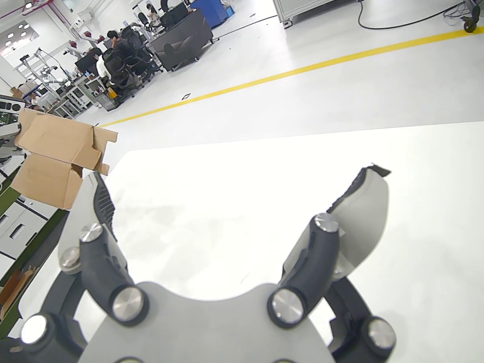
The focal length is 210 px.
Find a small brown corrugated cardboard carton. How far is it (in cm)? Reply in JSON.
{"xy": [61, 145], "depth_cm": 35.7}
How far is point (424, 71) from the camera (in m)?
1.123
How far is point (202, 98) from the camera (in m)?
2.513
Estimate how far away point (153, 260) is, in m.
0.426
